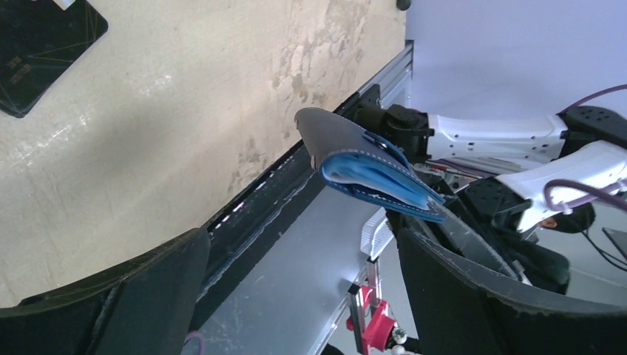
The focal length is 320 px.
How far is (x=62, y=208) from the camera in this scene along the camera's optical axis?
25.1 cm

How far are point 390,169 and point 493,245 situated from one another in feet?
0.725

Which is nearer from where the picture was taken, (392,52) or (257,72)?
(257,72)

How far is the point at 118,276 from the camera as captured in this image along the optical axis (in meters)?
0.085

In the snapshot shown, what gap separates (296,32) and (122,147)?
26.6 cm

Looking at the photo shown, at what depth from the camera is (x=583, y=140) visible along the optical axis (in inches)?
17.53

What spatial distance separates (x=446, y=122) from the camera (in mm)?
518

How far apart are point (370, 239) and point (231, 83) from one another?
566mm

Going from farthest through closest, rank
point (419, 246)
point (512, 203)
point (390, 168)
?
1. point (512, 203)
2. point (390, 168)
3. point (419, 246)

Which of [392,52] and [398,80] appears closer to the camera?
[392,52]

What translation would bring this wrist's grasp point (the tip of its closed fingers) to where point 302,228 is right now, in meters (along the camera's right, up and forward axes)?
(-0.021, -0.062, 0.414)

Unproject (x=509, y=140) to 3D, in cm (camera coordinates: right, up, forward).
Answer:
(29.5, 6.2, 48.7)

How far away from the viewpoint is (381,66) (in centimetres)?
67.1

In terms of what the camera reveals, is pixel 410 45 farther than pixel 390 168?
Yes

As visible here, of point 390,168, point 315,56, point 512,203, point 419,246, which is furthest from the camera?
point 315,56

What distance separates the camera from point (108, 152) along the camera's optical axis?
0.268 metres

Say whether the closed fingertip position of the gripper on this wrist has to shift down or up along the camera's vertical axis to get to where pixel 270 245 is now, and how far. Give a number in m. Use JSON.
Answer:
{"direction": "down", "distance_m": 0.078}

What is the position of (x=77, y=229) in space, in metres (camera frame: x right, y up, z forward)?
(-0.203, -0.042, 0.264)

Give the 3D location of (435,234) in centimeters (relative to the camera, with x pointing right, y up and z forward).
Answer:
(8.8, -4.1, 23.9)

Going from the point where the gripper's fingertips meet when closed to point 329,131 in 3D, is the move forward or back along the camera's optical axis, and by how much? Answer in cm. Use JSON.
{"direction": "forward", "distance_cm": 2.6}

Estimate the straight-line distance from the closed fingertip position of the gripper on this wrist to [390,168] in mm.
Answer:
53

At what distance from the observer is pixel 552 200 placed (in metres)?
0.380

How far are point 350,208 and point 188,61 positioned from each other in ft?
1.605

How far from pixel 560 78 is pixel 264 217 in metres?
0.641

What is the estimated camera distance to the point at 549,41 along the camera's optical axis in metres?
0.603

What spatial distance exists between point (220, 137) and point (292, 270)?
306 millimetres

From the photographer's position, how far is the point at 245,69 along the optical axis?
1.202 feet
